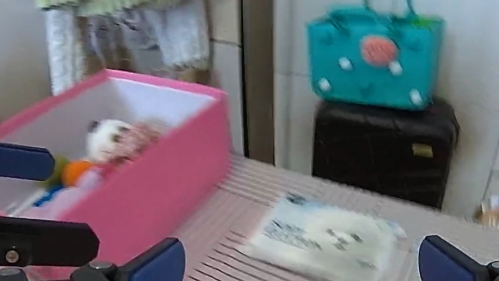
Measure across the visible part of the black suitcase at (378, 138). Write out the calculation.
True span ≈ 33.8 cm
Edge pixels: (315, 123), (451, 156)
Span in pixels = √((451 - 315)² + (156 - 123)²) = 140 px
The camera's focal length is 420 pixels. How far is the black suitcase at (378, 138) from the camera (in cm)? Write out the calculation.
Distance from the camera = focal length · true span / span in pixels = 420 · 33.8 / 140 = 101.4 cm
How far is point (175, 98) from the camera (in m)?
0.507
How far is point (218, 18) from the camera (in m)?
1.387
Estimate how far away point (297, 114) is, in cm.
131.1
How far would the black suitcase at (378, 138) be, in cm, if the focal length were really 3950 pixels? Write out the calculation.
Distance from the camera = focal length · true span / span in pixels = 3950 · 33.8 / 140 = 953.6 cm
